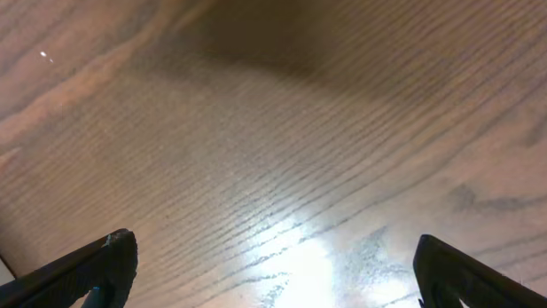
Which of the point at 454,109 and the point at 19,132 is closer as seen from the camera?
the point at 454,109

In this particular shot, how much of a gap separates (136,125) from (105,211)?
6.8 centimetres

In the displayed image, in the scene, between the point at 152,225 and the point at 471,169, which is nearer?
the point at 471,169

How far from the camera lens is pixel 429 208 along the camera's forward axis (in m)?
0.189

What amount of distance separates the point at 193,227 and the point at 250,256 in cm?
4.5

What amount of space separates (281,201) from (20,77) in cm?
19.6

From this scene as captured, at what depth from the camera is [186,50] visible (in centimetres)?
18.1

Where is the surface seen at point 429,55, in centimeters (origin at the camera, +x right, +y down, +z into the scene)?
(9.4, -5.9, 17.2)

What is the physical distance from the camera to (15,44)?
0.618ft

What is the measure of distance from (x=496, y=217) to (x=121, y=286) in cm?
21.6

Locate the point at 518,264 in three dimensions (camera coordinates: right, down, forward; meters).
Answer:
(0.163, 0.074, 0.192)

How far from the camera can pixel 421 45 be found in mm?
171

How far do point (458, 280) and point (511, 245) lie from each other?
0.533ft

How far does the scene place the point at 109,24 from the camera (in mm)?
181

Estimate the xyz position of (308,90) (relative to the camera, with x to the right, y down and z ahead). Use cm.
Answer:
(2.2, -3.9, 18.0)

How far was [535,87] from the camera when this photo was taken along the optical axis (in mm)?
171

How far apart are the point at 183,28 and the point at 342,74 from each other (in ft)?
0.340

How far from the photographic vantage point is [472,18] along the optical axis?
0.166m

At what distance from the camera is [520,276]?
193 millimetres

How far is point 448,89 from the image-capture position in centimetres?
17.4
